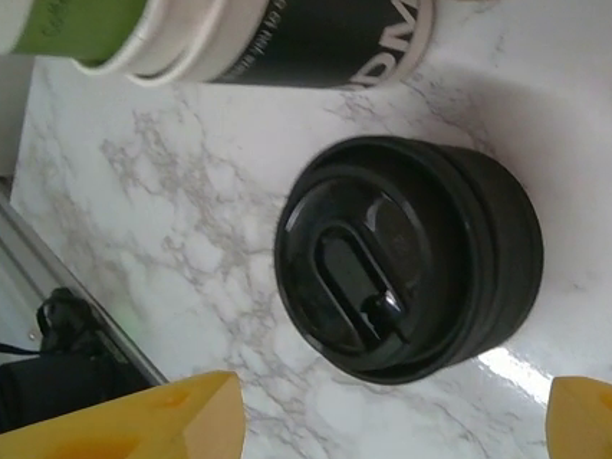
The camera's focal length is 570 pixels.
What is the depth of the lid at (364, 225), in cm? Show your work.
Real size ≈ 7.4 cm
Edges: (346, 149), (397, 364)
Apparent size = √((397 − 346)² + (364 − 149)²) = 221 px
Distance from the camera = focal length × real size ÷ apparent size = 570 × 7.4 ÷ 221 = 19.1 cm
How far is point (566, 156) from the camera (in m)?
0.212
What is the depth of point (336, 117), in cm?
28.5
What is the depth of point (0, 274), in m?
0.562
